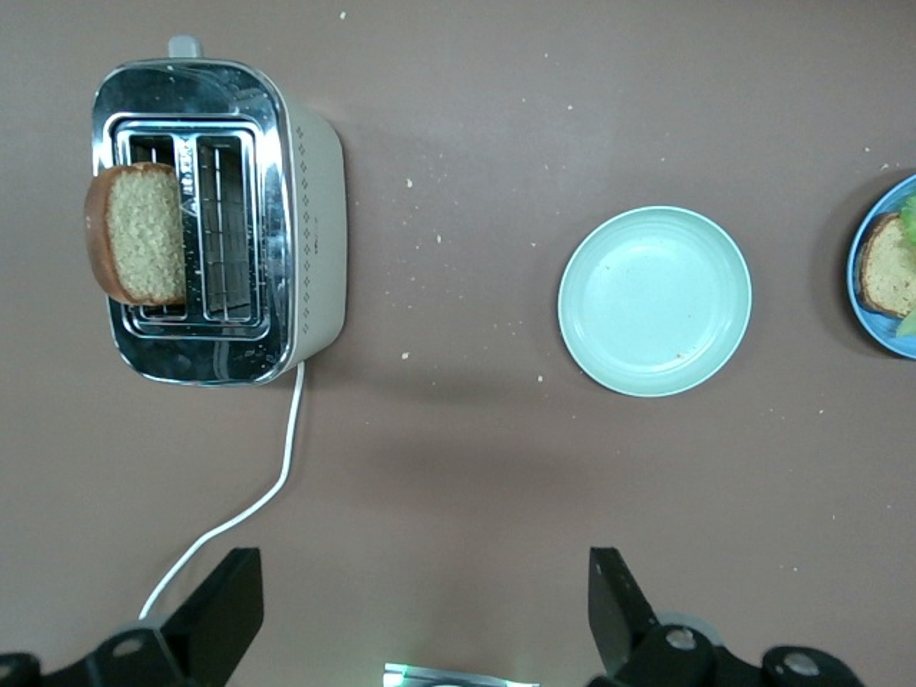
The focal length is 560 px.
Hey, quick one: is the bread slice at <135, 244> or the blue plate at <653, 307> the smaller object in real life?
bread slice
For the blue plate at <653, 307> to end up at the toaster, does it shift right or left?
left
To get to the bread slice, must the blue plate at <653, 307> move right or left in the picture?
left
